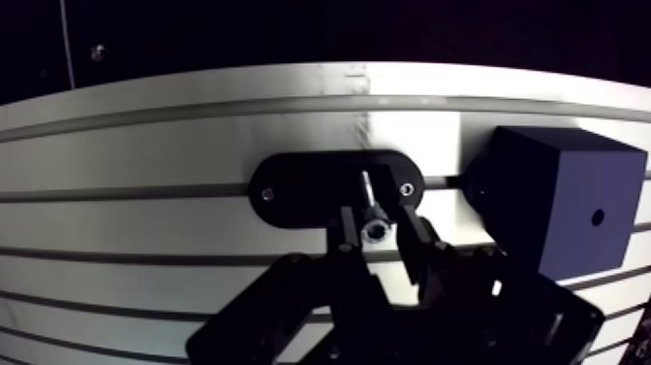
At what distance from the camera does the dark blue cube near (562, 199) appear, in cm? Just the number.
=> 15.5
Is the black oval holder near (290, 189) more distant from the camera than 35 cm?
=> No
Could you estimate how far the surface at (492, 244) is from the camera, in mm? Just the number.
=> 240
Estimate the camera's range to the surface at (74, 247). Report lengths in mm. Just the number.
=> 240
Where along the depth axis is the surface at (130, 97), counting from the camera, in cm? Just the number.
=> 20.7
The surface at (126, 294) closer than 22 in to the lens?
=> Yes
